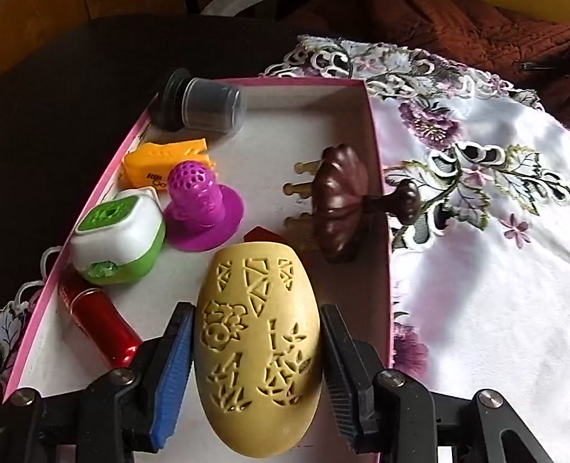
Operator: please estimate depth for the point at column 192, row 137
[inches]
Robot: Around 11.0 in
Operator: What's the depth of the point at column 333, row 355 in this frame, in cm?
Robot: Around 9.5 cm
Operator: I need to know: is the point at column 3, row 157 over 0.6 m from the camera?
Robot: No
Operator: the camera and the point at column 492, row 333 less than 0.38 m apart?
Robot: Yes
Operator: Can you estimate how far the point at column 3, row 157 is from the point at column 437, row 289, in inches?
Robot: Around 18.4 in
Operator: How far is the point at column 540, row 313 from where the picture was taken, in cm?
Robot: Around 17.5 cm
